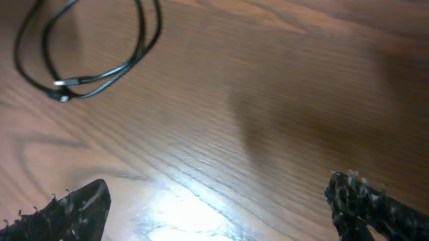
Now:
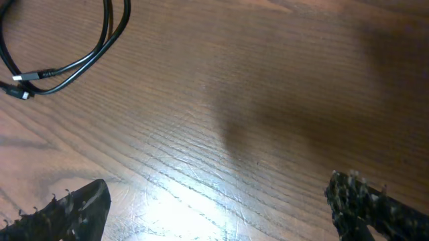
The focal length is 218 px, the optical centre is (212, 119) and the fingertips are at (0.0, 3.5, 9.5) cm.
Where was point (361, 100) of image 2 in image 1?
[369, 113]
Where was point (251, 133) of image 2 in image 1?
[268, 140]
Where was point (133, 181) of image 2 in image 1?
[158, 180]
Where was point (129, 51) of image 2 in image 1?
[160, 63]
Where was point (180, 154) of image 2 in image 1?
[202, 156]
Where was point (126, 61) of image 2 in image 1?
[156, 71]
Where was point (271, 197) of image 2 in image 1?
[285, 199]
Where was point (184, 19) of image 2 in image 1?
[210, 36]
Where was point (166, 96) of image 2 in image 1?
[192, 103]
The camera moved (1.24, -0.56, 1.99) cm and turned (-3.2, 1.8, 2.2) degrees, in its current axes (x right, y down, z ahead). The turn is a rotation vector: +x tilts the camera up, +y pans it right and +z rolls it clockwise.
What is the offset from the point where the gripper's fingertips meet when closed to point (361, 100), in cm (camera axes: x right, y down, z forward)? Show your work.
Match in image 1: (369, 113)
Lens distortion: small
Corrected for the turn = (369, 113) rotated by (3.2, -1.8, -2.2) degrees = (359, 95)
Parallax in y = 95 − 100 = -5 px, too small to triangulate
Depth ≈ 15.5 cm
Right of the camera = (x − centre x) × depth ÷ focal length = (361 − 212) × 15.5 ÷ 218 = 10.6 cm
Down from the camera = (y − centre y) × depth ÷ focal length = (100 − 119) × 15.5 ÷ 218 = -1.4 cm
From the fingertips = (right, down, depth) − fingertips = (10.6, -1.4, 15.5) − (0.0, 3.5, 9.5) = (10.6, -4.9, 6.0) cm
Between the fingers? no
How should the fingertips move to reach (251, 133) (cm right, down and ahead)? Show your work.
Match in image 1: (268, 140)
Lens distortion: small
Corrected for the turn = (268, 140) rotated by (3.2, -1.8, -2.2) degrees = (261, 126)
Parallax in x = 261 − 251 = 10 px
Pixels from centre = 261 − 212 = 49 px
Depth = (focal length × move right − pixels from centre × move ahead) ÷ parallax = (218 × 1.24 − 49 × 1.99) ÷ 10 = (270.32 − 97.51) ÷ 10 = 172.81 ÷ 10 = 17.3 cm
Right of the camera = (x − centre x) × depth ÷ focal length = (251 − 212) × 17.3 ÷ 218 = 3.1 cm
Down from the camera = (y − centre y) × depth ÷ focal length = (133 − 119) × 17.3 ÷ 218 = 1.1 cm
From the fingertips = (right, down, depth) − fingertips = (3.1, 1.1, 17.3) − (0.0, 3.5, 9.5) = (3.1, -2.4, 7.8) cm
Between the fingers? no
